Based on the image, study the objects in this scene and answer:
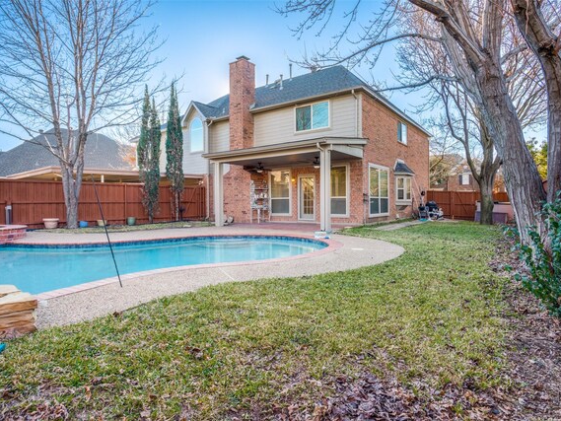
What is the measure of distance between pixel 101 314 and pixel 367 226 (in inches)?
414

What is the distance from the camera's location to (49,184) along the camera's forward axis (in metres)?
13.6

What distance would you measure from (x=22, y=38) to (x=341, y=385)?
15599 mm

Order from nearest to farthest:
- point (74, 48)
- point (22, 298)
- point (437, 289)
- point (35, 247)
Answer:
point (22, 298), point (437, 289), point (35, 247), point (74, 48)

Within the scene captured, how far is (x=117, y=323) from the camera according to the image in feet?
10.6

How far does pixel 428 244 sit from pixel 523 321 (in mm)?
5336

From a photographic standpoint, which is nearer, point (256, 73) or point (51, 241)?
point (51, 241)

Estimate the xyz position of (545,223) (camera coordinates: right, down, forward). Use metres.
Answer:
(2.81, 0.14, 3.64)

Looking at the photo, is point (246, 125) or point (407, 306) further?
point (246, 125)

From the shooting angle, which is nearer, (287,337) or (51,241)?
(287,337)

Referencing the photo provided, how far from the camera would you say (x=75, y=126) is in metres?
13.7

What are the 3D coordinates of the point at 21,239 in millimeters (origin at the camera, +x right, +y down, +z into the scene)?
(-7621, 841, 10137)

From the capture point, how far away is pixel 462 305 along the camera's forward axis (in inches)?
149

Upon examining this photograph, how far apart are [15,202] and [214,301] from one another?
12794mm

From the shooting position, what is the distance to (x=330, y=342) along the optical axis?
284 cm

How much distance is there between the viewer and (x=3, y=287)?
370cm

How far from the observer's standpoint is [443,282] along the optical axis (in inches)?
186

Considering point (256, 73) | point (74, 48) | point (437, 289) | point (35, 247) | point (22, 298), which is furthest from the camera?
point (256, 73)

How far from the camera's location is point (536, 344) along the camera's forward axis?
9.42 ft

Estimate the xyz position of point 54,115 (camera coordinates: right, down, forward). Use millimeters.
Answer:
(-8535, -3578, 13037)

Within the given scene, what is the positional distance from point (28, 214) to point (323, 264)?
12.5m

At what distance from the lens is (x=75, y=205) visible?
44.2ft

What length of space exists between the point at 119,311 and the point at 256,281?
1807 mm
